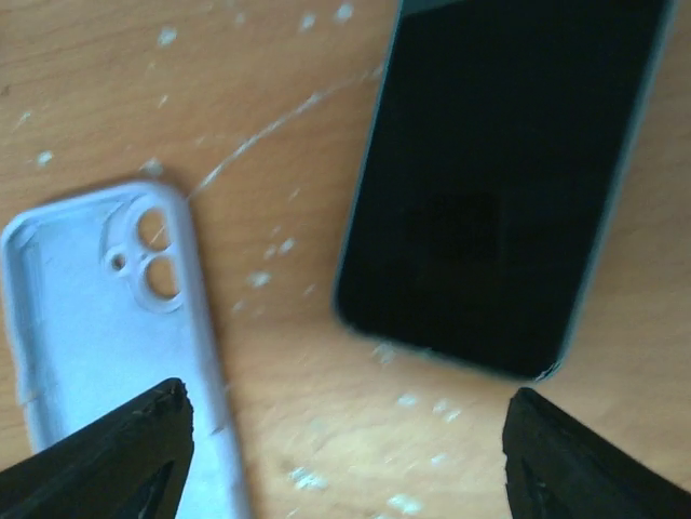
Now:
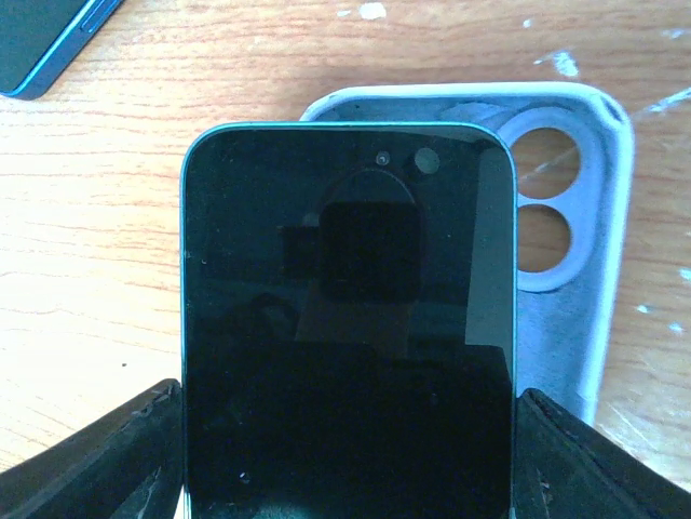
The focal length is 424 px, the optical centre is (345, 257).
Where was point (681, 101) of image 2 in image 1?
[216, 175]
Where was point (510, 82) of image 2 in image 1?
[126, 184]
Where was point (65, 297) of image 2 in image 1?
out of view
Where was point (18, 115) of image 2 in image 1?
out of view
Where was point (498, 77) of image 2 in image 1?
[120, 182]
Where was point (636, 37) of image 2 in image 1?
[182, 145]
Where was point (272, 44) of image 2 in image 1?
out of view
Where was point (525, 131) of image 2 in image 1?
[140, 212]
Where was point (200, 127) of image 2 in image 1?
out of view
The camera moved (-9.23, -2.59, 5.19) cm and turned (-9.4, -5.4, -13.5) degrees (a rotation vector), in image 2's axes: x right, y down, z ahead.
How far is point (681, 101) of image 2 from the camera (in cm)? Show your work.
Same point in image 1: (216, 175)
Lens distortion: small
Without the rotation = (216, 175) rotated by (9.4, 5.4, 13.5) degrees = (284, 78)
Disparity in x = 284 − 681 = -397 px
Pixels from centre = 284 − 345 = -61 px
Depth = (focal length × move right − pixels from centre × move ahead) / disparity = (424 × (-9.23) − (-61) × 5.19) / (-397) = (-3913.52 − (-316.59)) / (-397) = -3596.93 / (-397) = 9.1 cm
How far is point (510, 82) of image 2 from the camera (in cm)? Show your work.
Same point in image 1: (126, 184)
Lens distortion: small
Without the rotation = (126, 184) rotated by (9.4, 5.4, 13.5) degrees = (195, 69)
Disparity in x = 195 − 510 = -315 px
Pixels from centre = 195 − 345 = -150 px
Depth = (focal length × move right − pixels from centre × move ahead) / disparity = (424 × (-9.23) − (-150) × 5.19) / (-315) = (-3913.52 − (-778.5)) / (-315) = -3135.02 / (-315) = 10.0 cm
